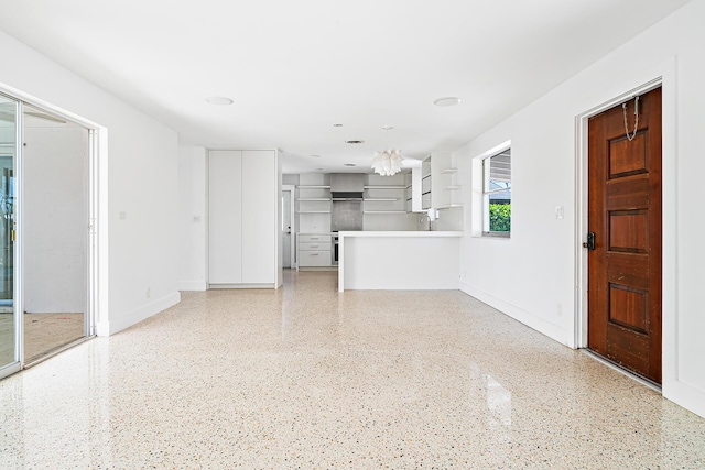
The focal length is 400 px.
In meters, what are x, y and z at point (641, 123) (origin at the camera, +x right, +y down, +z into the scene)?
(1.99, -0.77, 2.78)

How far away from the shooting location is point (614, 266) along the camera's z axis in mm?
3086

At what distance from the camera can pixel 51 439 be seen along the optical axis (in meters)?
1.98

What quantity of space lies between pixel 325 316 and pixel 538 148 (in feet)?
9.68

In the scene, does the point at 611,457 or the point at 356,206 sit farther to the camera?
the point at 356,206

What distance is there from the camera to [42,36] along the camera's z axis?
9.00 feet

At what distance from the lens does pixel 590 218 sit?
3371mm

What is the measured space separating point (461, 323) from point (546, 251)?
118cm

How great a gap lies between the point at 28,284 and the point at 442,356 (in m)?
4.79

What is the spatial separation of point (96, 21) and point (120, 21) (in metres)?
0.15

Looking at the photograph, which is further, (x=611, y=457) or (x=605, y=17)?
(x=605, y=17)

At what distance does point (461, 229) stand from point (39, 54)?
570cm

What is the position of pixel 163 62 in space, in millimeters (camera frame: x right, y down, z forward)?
(-1477, -1352, 3158)

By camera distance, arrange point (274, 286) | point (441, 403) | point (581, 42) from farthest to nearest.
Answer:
point (274, 286)
point (581, 42)
point (441, 403)

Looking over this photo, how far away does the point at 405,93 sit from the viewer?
390 centimetres

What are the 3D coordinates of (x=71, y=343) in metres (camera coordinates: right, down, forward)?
(-2.53, 0.98, 3.64)

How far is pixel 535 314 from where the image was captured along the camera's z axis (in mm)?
4137

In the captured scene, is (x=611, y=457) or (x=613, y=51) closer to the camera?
(x=611, y=457)

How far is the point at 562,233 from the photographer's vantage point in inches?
143

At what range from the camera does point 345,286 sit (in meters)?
6.87

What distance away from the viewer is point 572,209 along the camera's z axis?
11.4 ft

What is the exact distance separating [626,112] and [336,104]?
2576mm

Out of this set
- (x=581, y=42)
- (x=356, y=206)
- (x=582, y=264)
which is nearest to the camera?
(x=581, y=42)
